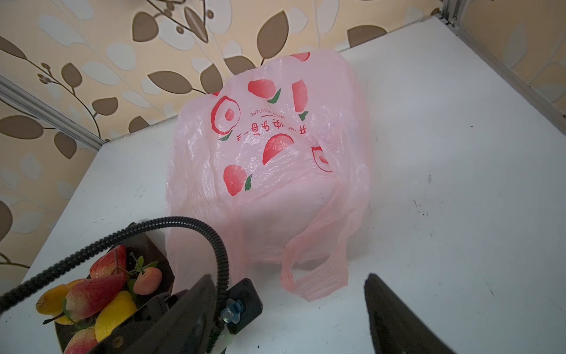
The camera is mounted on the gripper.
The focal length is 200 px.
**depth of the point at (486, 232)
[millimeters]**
239 millimeters

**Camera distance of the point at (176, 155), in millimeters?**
340 millimeters

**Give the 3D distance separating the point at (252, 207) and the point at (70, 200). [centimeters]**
74 centimeters

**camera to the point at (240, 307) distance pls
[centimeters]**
18 centimeters

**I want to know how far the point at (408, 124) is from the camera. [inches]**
14 inches

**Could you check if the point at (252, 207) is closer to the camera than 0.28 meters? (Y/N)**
N

